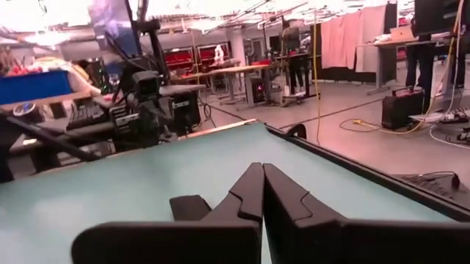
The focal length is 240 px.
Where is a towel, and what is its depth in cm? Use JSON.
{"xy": [189, 207], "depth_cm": 42.1}
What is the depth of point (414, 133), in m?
2.582
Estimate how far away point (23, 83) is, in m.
1.657
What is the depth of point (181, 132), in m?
0.884
